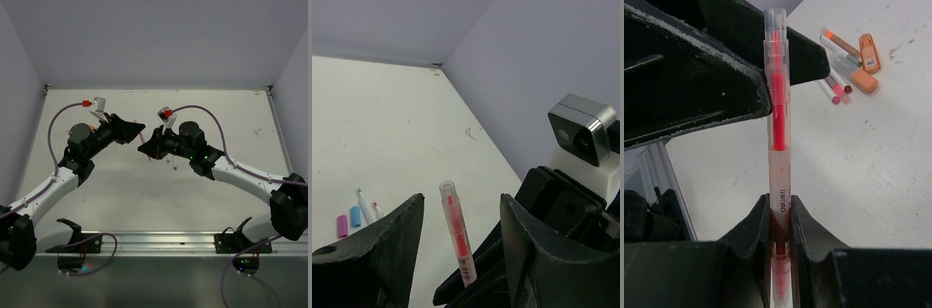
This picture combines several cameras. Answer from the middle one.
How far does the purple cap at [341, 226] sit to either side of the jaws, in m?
left by 0.186 m

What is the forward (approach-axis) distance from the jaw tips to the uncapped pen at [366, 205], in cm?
~12.4 cm

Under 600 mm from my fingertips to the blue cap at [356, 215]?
yes

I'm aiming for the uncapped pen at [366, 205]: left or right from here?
left

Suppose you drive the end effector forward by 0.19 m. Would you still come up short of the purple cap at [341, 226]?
no

